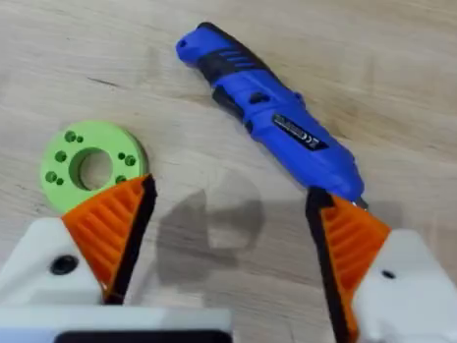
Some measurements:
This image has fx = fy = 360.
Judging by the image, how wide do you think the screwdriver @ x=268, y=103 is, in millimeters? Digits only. 55
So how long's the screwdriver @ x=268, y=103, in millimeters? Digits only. 203
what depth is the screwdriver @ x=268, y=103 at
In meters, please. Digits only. 0.296
